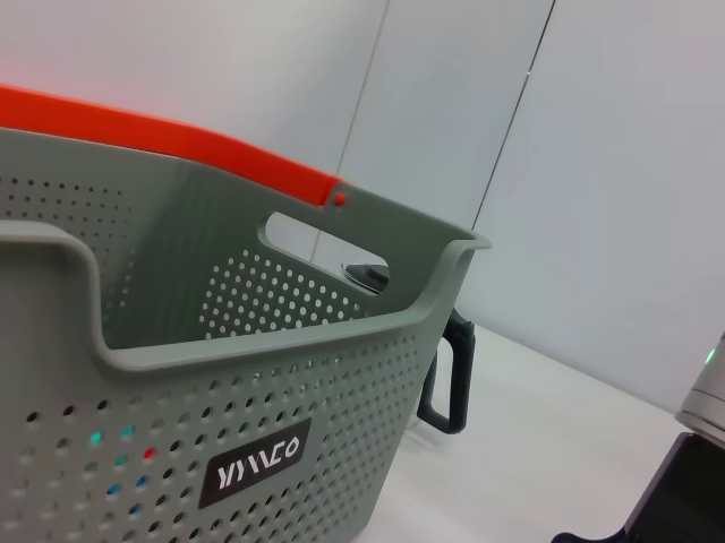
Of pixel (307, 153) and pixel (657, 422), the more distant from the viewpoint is pixel (657, 422).
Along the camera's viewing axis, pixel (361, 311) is 18in out.
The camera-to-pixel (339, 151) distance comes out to 26in.
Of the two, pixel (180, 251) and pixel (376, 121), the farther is pixel (376, 121).
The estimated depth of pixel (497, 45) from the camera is 33in.
